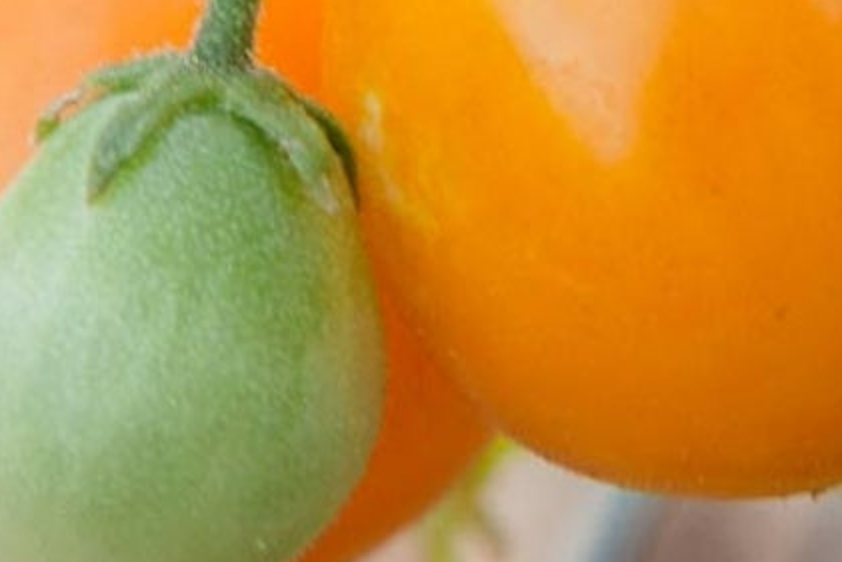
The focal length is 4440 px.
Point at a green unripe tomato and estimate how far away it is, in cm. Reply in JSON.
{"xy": [155, 359], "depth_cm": 20.4}
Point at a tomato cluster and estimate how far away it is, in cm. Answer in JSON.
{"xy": [519, 85], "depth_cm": 20.9}
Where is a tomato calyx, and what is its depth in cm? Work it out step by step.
Position in the image: (205, 95)
Edges: (61, 99), (349, 143)
Size in pixels = √((349 − 61)² + (143 − 99)²) = 291 px
True size ≈ 1.4 cm
Distance from the camera = focal length × true size / size in pixels = 4440 × 1.4 / 291 = 21.4 cm
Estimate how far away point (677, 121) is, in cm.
20.9
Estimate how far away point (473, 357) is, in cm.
21.7
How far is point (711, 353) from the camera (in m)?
0.212
